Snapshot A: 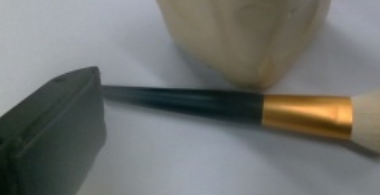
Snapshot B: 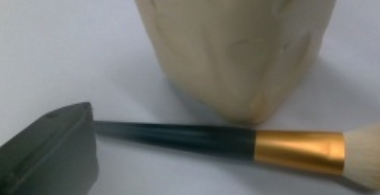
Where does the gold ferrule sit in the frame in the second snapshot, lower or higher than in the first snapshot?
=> Lower
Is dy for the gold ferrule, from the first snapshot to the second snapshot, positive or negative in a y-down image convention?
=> Positive
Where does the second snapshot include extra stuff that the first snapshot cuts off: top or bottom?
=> Top
